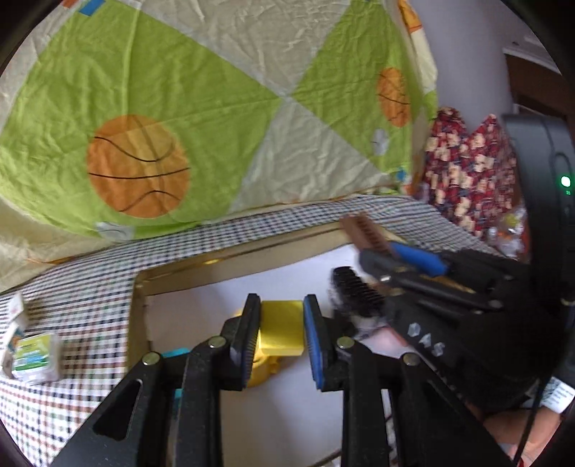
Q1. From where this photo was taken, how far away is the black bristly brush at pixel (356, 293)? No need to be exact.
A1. ~6 in

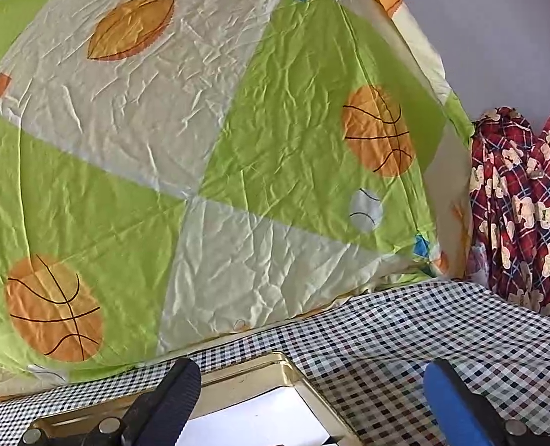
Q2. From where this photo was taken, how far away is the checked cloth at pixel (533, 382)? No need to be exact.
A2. ~7 in

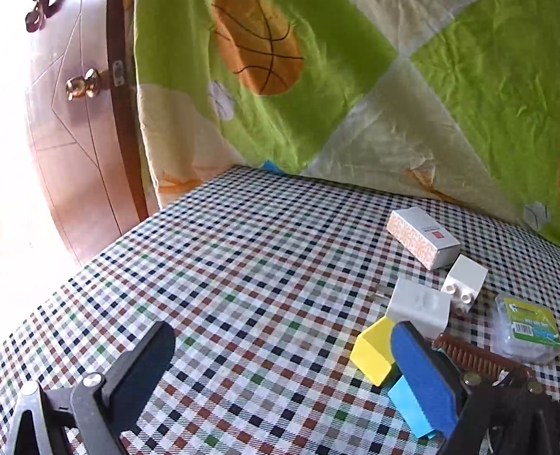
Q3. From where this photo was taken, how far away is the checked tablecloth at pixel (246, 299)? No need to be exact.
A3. ~8 in

